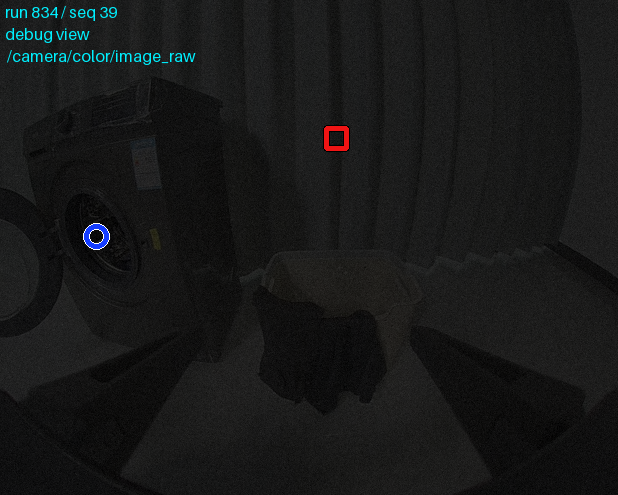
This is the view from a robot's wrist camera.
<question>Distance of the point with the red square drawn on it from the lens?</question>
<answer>~87.9 centimeters.</answer>
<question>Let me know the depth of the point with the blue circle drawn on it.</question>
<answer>~64.2 centimeters.</answer>
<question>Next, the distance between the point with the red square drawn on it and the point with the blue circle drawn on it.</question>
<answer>~104.6 centimeters.</answer>
